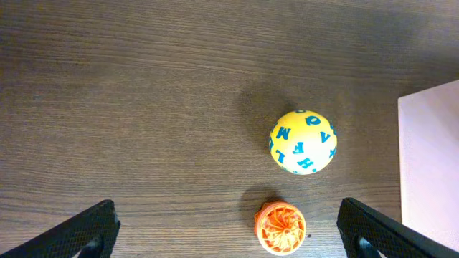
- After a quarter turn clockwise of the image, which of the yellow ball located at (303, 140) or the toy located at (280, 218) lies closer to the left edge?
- the toy
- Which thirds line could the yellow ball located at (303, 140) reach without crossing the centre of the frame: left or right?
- right
